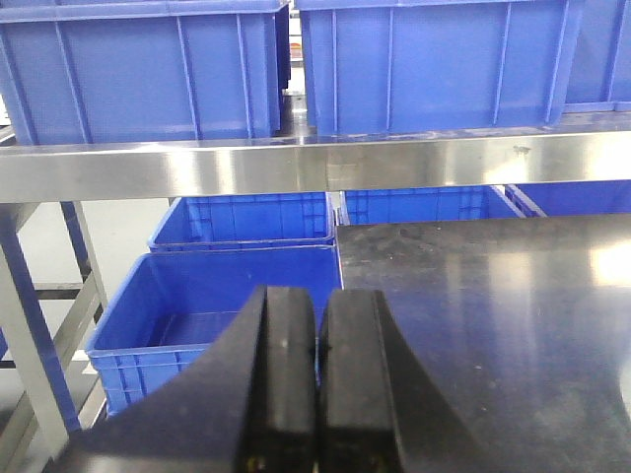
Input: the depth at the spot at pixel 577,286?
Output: 18 in
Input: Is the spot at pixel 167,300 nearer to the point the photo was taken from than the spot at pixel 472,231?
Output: No
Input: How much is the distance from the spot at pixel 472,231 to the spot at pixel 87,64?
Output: 19 in
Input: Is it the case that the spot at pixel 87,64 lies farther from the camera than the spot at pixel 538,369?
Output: Yes
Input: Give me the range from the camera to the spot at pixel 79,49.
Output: 22 in
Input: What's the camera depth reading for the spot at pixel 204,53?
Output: 22 in
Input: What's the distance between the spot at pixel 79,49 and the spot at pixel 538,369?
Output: 22 in
